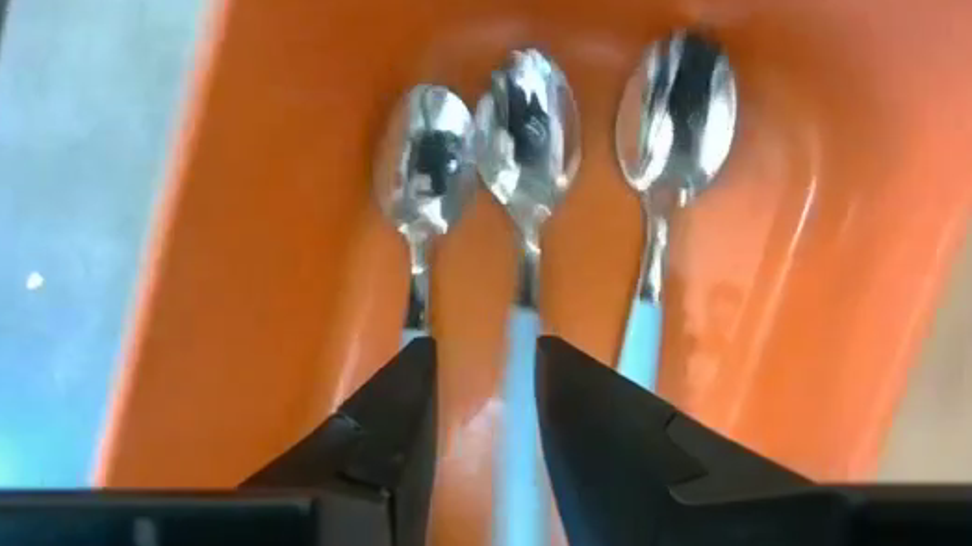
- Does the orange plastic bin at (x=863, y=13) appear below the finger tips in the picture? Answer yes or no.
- no
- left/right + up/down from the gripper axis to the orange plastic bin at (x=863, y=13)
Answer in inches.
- 2.9 inches to the right, 2.4 inches up
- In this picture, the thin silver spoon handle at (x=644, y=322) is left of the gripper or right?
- right
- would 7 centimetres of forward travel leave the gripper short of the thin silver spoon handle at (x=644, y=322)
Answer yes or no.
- no
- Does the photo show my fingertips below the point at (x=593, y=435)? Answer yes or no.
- no
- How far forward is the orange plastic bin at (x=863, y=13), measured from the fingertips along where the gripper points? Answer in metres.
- 0.031 metres
